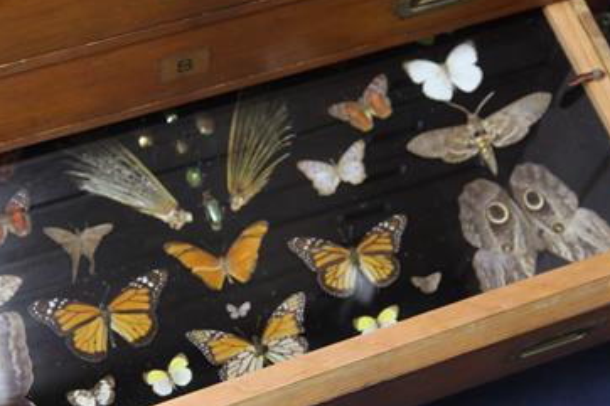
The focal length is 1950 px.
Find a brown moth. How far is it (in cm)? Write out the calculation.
Location: (482, 132)
Edge pixels: (415, 154), (550, 103)
Apparent size = √((550 − 415)² + (154 − 103)²) = 144 px
Real size ≈ 11.4 cm
Distance from the camera = focal length × real size ÷ apparent size = 1950 × 11.4 ÷ 144 = 154.4 cm
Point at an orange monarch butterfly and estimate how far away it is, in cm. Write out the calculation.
Location: (105, 319)
Edge pixels: (53, 331), (155, 305)
Apparent size = √((155 − 53)² + (331 − 305)²) = 105 px
Real size ≈ 7.9 cm
Distance from the camera = focal length × real size ÷ apparent size = 1950 × 7.9 ÷ 105 = 146.7 cm
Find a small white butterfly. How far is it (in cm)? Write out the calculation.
Location: (447, 73)
Edge pixels: (412, 80), (477, 66)
Apparent size = √((477 − 412)² + (80 − 66)²) = 66 px
Real size ≈ 5.4 cm
Distance from the camera = focal length × real size ÷ apparent size = 1950 × 5.4 ÷ 66 = 159.5 cm
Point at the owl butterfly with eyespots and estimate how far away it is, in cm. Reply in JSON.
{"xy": [528, 224], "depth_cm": 150.4}
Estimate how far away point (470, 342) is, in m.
1.44
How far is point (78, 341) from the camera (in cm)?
145.0
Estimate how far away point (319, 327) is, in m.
1.46
